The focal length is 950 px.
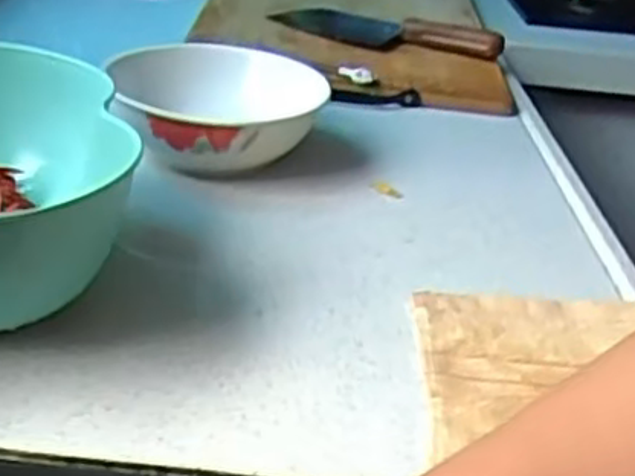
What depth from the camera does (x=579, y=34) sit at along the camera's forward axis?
1.10 meters

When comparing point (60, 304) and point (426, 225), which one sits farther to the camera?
point (426, 225)

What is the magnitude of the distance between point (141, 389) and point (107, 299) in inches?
2.94

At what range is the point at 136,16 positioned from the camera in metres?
1.06

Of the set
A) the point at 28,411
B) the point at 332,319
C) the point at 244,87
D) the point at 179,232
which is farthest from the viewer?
the point at 244,87

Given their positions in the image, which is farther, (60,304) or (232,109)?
(232,109)

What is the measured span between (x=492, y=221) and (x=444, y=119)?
0.643ft

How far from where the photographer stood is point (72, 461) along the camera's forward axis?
39.7cm

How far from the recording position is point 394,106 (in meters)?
0.82

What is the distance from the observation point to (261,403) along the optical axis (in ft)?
1.46

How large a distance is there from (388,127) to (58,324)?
0.40 m

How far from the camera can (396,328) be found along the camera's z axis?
1.696 ft

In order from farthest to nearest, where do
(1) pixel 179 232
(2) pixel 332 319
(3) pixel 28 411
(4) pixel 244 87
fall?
(4) pixel 244 87 → (1) pixel 179 232 → (2) pixel 332 319 → (3) pixel 28 411

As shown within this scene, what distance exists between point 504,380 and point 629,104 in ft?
2.35

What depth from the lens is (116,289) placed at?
0.51m

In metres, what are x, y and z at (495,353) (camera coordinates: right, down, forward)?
(0.091, 0.059, 0.499)

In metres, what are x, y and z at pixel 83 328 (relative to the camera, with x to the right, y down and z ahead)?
(-0.119, 0.046, 0.470)

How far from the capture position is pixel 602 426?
0.848ft

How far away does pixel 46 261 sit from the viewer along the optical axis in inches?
16.54

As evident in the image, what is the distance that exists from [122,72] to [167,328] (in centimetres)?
29.8

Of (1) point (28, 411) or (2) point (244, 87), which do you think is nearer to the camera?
(1) point (28, 411)

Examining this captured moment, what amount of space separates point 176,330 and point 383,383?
0.11 metres

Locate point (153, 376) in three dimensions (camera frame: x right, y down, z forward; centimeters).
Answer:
(-7.9, 6.6, 45.0)
